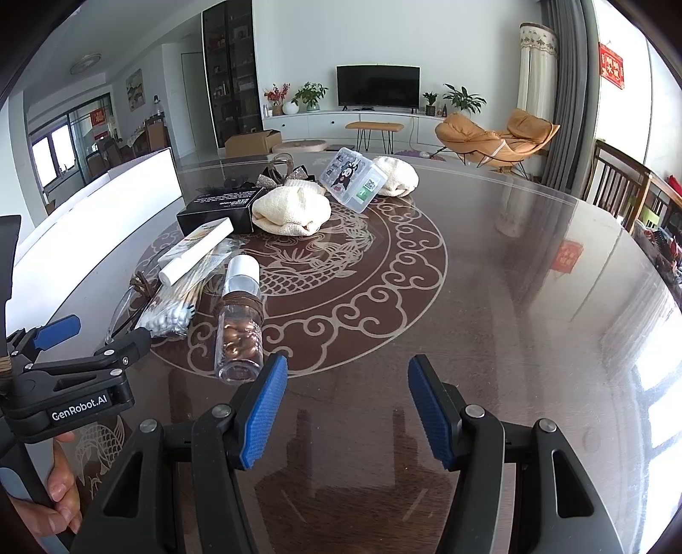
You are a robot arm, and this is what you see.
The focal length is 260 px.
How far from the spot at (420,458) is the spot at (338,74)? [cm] 317.7 cm
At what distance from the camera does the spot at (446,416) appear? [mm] 72 mm
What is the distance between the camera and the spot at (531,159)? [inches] 73.9 in
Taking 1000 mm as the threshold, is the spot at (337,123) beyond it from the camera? yes
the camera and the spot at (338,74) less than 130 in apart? yes
